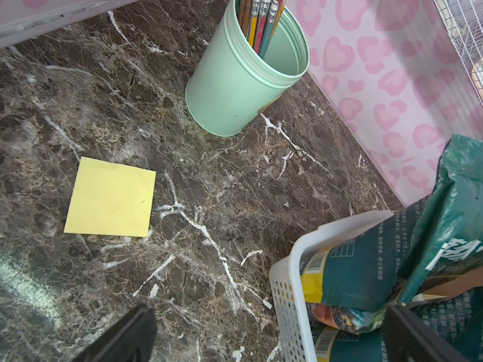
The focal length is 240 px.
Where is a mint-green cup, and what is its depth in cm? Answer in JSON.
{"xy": [237, 81], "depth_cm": 27.9}
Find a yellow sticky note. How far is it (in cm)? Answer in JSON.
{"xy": [109, 209], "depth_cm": 27.1}
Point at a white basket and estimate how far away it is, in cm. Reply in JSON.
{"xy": [333, 233], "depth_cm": 31.8}
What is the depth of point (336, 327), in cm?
27.7
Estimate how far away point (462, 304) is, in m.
0.220
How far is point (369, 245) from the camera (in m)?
0.253
